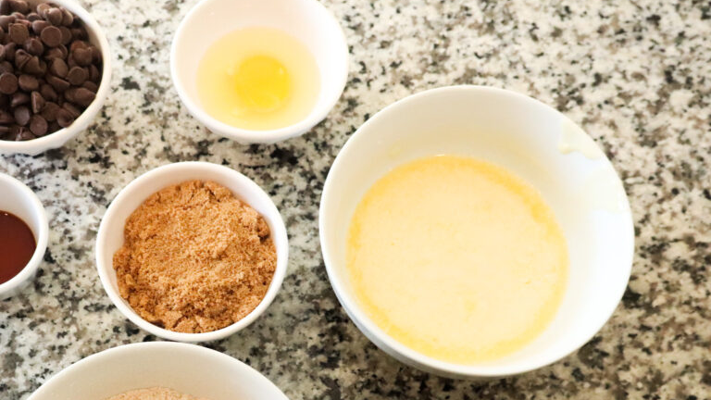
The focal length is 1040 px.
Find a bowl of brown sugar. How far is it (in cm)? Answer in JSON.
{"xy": [193, 252], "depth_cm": 52.0}
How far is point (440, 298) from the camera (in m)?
0.53
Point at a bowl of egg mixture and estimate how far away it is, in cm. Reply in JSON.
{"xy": [476, 233], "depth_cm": 54.5}
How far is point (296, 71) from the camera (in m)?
0.57
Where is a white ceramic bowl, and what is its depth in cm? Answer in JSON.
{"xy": [518, 154], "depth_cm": 54.8}
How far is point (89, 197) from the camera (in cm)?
55.8
